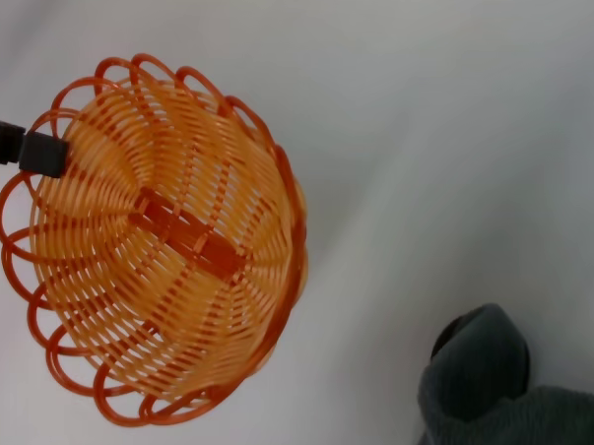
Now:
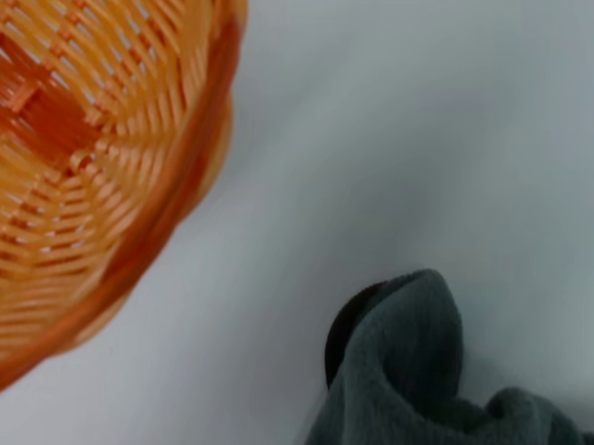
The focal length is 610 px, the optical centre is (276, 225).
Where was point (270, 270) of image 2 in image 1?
[354, 316]
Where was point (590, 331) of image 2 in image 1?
[562, 329]
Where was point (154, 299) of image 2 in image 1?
[289, 342]
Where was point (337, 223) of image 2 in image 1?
[390, 282]
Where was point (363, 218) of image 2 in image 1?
[405, 277]
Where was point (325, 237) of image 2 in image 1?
[384, 292]
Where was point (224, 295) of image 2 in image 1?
[329, 335]
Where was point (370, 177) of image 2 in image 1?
[405, 251]
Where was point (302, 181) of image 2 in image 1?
[365, 259]
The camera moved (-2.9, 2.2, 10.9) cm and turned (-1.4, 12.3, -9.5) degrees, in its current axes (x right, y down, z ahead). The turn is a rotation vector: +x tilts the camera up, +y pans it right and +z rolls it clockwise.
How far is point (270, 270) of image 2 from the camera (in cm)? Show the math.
Same point in image 1: (354, 316)
Lens distortion: small
With the camera's turn undone = (354, 316) rotated by (1.4, -12.3, 9.5) degrees = (208, 301)
Disparity in x = 208 − 270 = -62 px
Pixels from centre = 208 − 276 = -68 px
Depth = (focal length × move right − pixels from centre × move ahead) / disparity = (610 × (-2.9) − (-68) × 10.9) / (-62) = (-1769 − (-741.2)) / (-62) = -1027.8 / (-62) = 16.6 cm
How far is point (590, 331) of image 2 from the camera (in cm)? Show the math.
Same point in image 1: (562, 329)
Lens distortion: small
With the camera's turn undone = (562, 329) rotated by (1.4, -12.3, 9.5) degrees = (397, 339)
Disparity in x = 397 − 590 = -193 px
Pixels from centre = 397 − 276 = 121 px
Depth = (focal length × move right − pixels from centre × move ahead) / disparity = (610 × (-2.9) − 121 × 10.9) / (-193) = (-1769 − 1318.9) / (-193) = -3087.9 / (-193) = 16.0 cm
